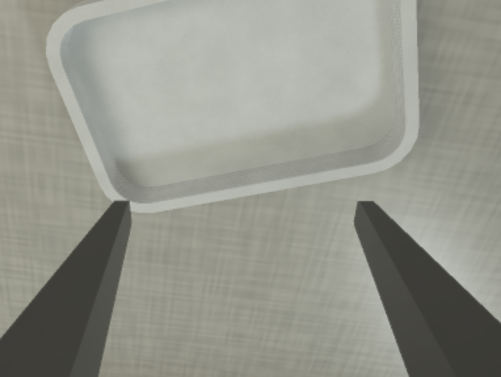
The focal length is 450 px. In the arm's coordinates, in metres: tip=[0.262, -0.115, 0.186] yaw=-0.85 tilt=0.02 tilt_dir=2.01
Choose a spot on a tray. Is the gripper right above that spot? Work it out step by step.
Tray: at (245, 75)
Spot straight below the gripper: (236, 79)
Gap right in the picture ≈ 0.006 m
Gap up in the picture ≈ 0.003 m
Picture right, in the arm's axes = (cos(yaw), sin(yaw)) = (cos(-0.85), sin(-0.85)) = (0.660, -0.751)
Picture up, in the arm's axes = (-sin(yaw), cos(yaw)) = (0.751, 0.660)
Move = gap right × picture right + gap up × picture up = 0.006 × (0.660, -0.751) + 0.003 × (0.751, 0.660) = (0.006, -0.003) m
New position = tip + move = (0.262, -0.115) + (0.006, -0.003) = (0.268, -0.118) m
Length of the move = √(0.006² + (-0.003)²) = 0.007 m
Lined up (within 0.02 m)? 0.007 < 0.02, so yes
